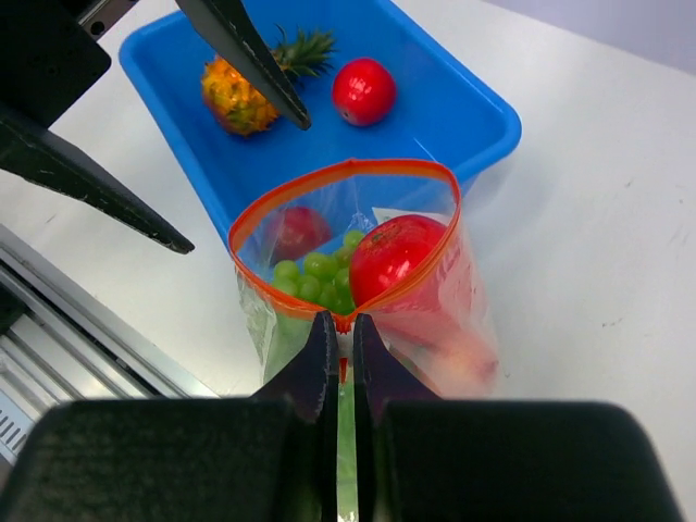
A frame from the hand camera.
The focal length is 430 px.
Measured from the camera, the pineapple @ <241, 97> is 503 mm away.
The photo places the blue tub @ <446, 91> at a depth of 473 mm.
The round red fruit @ <362, 90> is at a depth of 519 mm.
